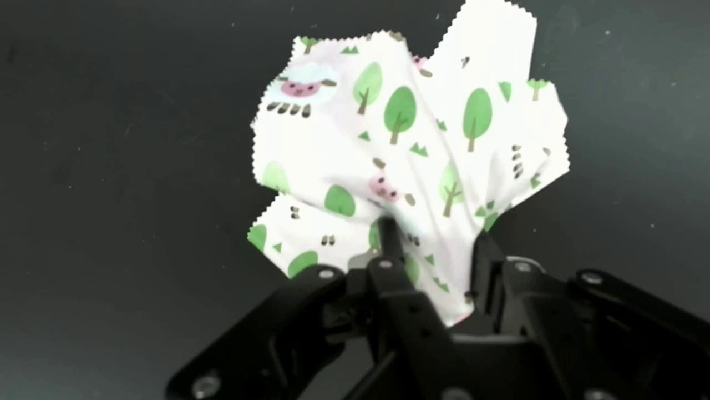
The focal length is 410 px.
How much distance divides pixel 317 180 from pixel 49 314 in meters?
0.197

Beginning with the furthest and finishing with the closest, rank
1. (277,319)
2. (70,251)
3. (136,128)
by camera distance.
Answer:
(70,251) > (136,128) > (277,319)

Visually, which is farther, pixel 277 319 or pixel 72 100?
pixel 72 100

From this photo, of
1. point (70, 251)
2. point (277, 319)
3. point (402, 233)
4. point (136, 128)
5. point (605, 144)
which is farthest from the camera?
point (70, 251)

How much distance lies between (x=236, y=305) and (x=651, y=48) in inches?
9.01

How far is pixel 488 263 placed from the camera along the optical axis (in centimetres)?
13.7

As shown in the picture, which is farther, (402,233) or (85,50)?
(85,50)

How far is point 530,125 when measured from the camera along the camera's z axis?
0.544ft

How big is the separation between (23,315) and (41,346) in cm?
2.2

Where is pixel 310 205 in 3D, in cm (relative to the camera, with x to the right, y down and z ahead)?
(-1.9, 0.1, 16.3)

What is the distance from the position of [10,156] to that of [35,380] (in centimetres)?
13.8

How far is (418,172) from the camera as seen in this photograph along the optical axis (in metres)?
0.148

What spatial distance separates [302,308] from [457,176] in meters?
0.079

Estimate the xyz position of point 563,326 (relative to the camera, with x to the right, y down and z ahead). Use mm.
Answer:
(47, 28, 92)

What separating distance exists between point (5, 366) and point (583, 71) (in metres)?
0.356

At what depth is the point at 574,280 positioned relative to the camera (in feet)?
0.397

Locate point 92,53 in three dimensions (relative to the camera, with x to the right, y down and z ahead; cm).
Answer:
(-12.7, -7.2, 19.6)

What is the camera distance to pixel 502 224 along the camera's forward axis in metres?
0.193

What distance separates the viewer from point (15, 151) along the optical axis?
0.213m

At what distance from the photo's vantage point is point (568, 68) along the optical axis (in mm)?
174

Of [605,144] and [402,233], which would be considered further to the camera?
[605,144]

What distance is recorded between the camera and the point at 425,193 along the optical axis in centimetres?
14.8

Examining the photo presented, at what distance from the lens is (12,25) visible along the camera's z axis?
197mm
